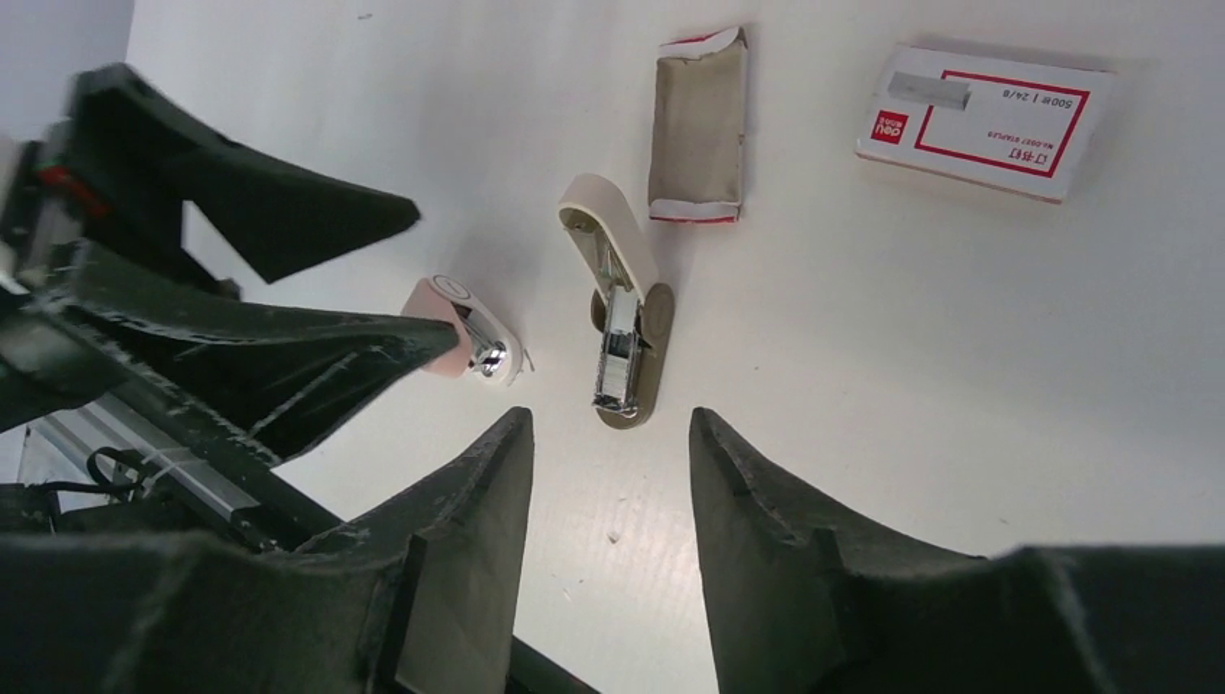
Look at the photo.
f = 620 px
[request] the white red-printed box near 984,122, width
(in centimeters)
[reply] About 3.9 centimeters
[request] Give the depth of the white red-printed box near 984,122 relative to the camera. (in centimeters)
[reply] About 20.0 centimeters
